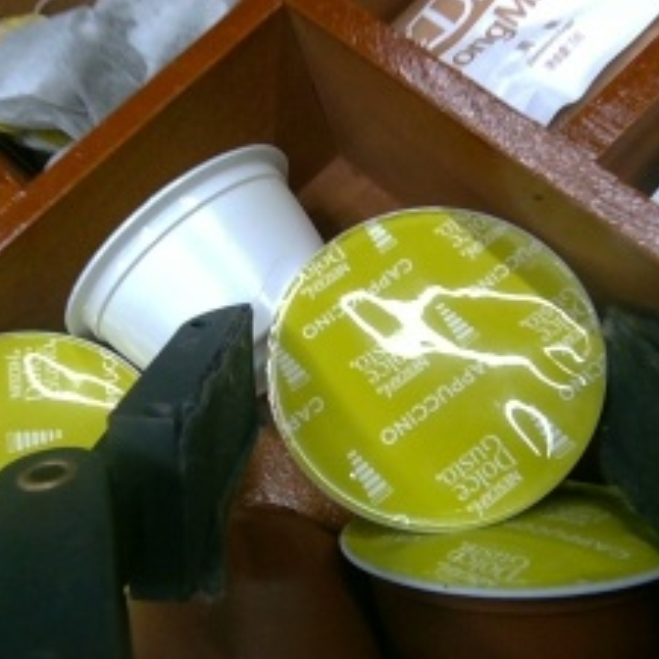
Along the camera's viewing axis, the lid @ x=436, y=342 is 10.1 centimetres out.
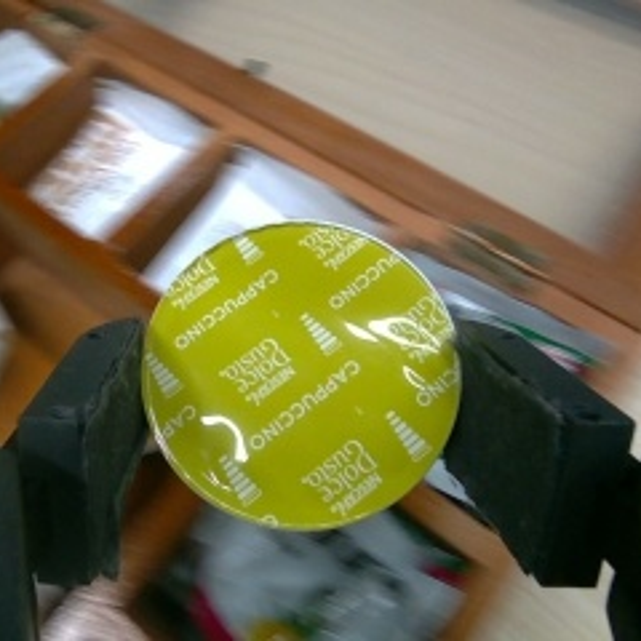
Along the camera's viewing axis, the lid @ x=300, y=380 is 7.9 centimetres out.
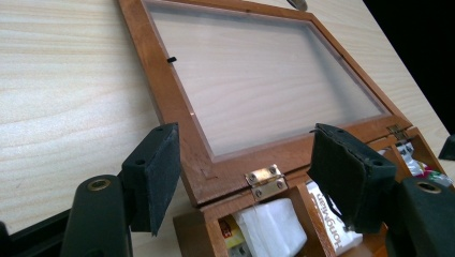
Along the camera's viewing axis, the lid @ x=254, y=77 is 23.8 centimetres out.
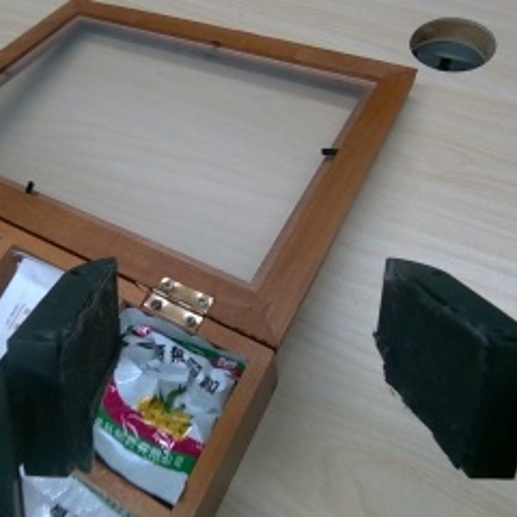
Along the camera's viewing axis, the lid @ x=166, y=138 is 29.4 centimetres out.
